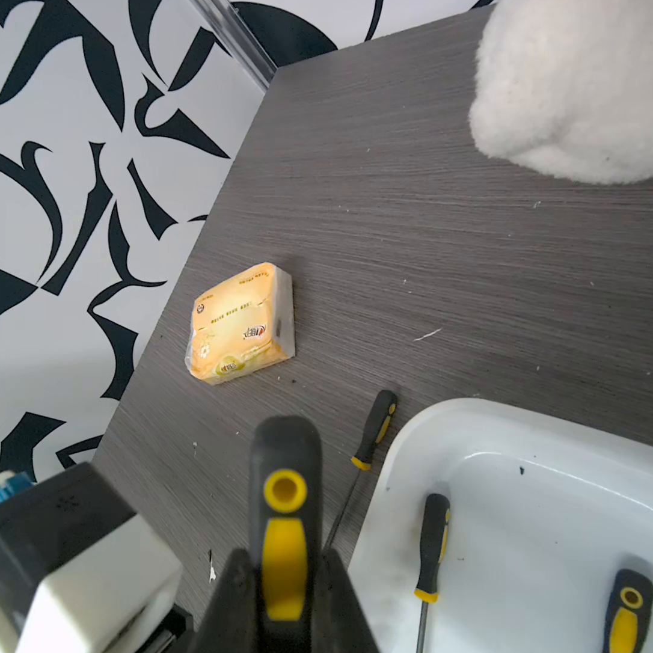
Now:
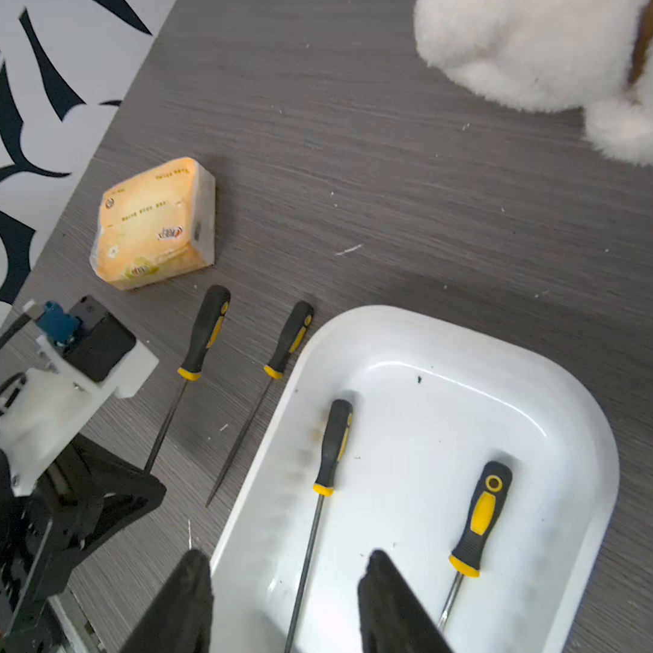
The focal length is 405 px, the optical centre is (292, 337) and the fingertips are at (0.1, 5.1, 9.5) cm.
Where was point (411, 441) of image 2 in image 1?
[521, 540]
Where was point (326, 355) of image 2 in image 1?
[416, 449]
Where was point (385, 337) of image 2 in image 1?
[478, 429]
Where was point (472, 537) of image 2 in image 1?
out of view
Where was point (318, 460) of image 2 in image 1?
[417, 561]
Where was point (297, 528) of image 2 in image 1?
[401, 639]
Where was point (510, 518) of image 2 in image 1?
out of view
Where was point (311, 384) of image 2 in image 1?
[403, 480]
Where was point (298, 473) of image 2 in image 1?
[397, 575]
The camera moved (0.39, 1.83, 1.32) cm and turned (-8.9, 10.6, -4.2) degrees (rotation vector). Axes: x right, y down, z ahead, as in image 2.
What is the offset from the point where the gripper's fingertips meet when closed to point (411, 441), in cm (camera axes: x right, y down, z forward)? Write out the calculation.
Same point in image 1: (521, 540)
Lens distortion: small, but non-square pixels can throw off triangulation
Estimated depth ≈ 26.9 cm
Right of the camera ≈ 7.9 cm
Down from the camera ≈ 6.4 cm
From the fingertips = (right, down, depth) - fingertips = (7.9, 6.4, 26.9) - (0.1, 5.1, 9.5) = (7.8, 1.3, 17.4) cm
Would the fingertips close on that exact spot? no
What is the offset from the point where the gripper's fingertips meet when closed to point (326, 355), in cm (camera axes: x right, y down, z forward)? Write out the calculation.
Same point in image 1: (416, 449)
Lens distortion: small, but non-square pixels can throw off triangulation
Estimated depth ≈ 26.1 cm
Right of the camera ≈ 2.2 cm
Down from the camera ≈ 1.0 cm
From the fingertips = (right, down, depth) - fingertips = (2.2, 1.0, 26.1) - (0.1, 5.1, 9.5) = (2.1, -4.1, 16.6) cm
Would the fingertips close on that exact spot? no
